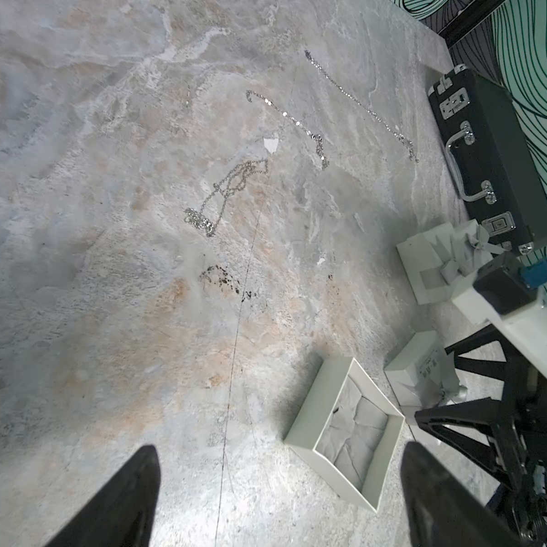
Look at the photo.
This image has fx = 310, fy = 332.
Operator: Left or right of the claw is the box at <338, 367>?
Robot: right
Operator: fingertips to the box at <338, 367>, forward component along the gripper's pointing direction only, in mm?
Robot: 127 mm
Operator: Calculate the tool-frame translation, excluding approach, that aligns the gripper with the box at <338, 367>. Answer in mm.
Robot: right: 47 mm, down: 82 mm
